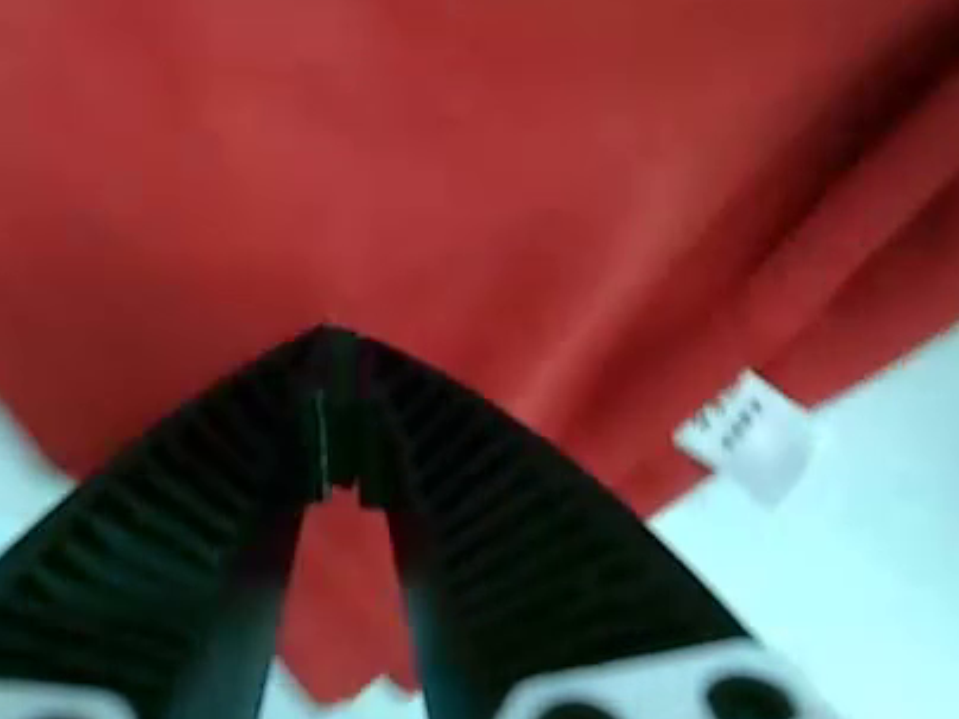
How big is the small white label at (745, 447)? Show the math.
Physical size ≈ 1.6 cm
Edge pixels: (723, 478), (784, 394)
Apparent size = √((784 - 723)² + (478 - 394)²) = 104 px
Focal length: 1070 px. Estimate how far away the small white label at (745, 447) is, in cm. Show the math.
Depth = focal length · physical size / apparent size = 1070 · 1.6 / 104 = 16.5 cm
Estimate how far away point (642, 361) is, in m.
0.15
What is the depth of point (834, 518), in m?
0.16
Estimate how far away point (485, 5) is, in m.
0.13
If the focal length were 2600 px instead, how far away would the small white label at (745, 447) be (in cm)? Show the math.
Depth = focal length · physical size / apparent size = 2600 · 1.6 / 104 = 40.0 cm
